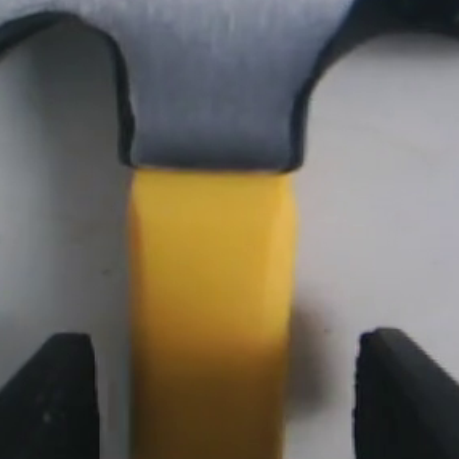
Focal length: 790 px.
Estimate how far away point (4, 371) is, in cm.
14.3
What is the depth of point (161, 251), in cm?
10.9
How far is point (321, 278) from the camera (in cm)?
13.2
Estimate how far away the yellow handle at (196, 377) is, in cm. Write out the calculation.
Real size ≈ 2.2 cm
Opposite edges: (133, 377), (284, 379)
Apparent size = sqrt((284 - 133)^2 + (379 - 377)^2) = 151 px
Depth = focal length * real size / apparent size = 790 * 2.2 / 151 = 11.5 cm
